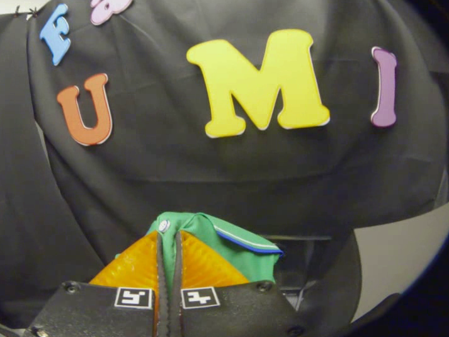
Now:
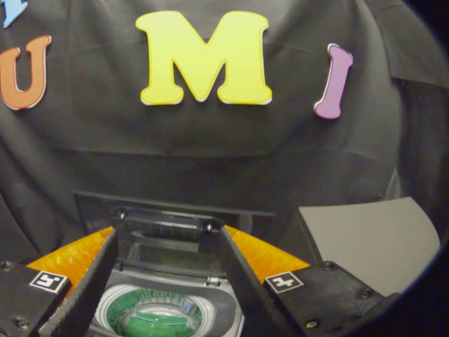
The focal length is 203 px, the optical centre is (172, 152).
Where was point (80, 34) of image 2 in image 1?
[134, 71]
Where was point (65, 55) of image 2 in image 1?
[124, 92]
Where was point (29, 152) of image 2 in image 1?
[102, 183]
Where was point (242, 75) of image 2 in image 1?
[298, 99]
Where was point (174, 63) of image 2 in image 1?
[232, 95]
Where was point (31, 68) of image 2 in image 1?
[94, 106]
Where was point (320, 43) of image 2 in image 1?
[364, 49]
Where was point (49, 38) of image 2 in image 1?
[105, 76]
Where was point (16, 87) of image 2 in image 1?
[83, 124]
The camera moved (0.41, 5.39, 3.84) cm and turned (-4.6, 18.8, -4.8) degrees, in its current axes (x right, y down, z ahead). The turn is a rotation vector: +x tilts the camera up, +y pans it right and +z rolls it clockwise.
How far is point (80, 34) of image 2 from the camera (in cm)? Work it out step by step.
Same point in image 1: (134, 71)
Lens distortion: too large to triangulate
Depth by eye ≈ 49.6 cm
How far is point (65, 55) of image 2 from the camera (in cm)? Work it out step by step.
Same point in image 1: (124, 92)
Lens distortion: too large to triangulate
Depth by eye ≈ 52.7 cm
